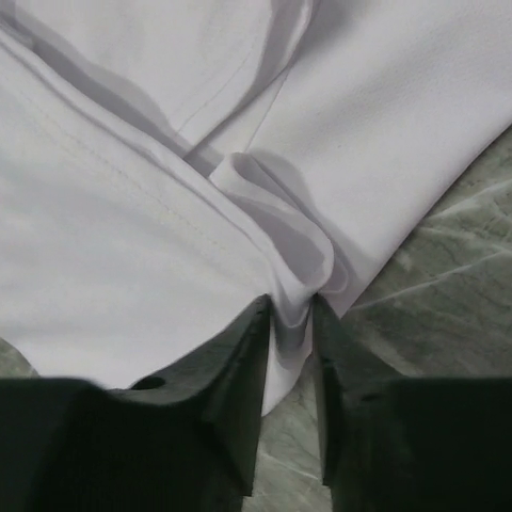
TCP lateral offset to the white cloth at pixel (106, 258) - left by 3.5 in
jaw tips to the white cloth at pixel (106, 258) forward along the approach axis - 1.6 in
